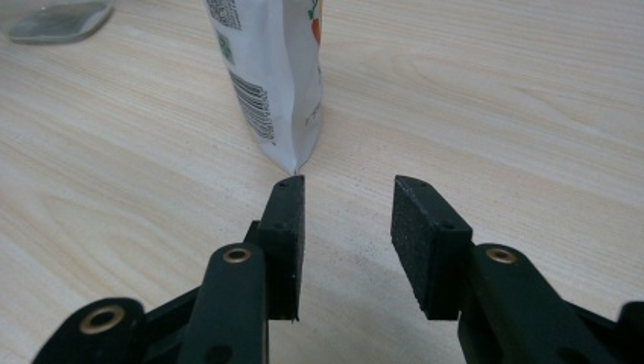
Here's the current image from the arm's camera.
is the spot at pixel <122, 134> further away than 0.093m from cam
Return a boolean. true
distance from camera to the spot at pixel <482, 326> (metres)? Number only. 0.067
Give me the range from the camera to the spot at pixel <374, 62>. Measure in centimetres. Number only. 23.0
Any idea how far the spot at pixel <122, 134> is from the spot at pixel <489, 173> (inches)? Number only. 8.1
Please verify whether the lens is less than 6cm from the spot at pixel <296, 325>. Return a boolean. false
